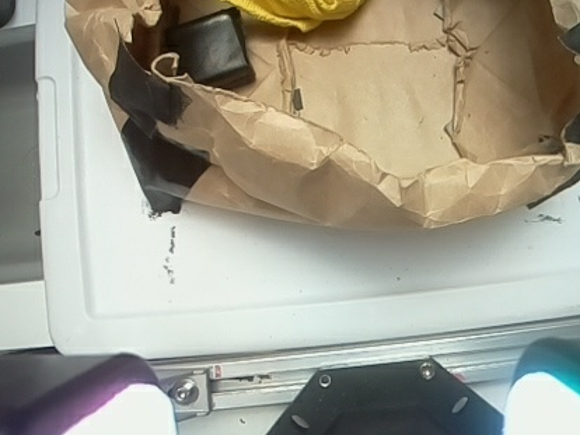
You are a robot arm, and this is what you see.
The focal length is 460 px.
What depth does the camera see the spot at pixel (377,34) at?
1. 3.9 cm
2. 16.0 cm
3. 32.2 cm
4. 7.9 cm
3. 32.2 cm
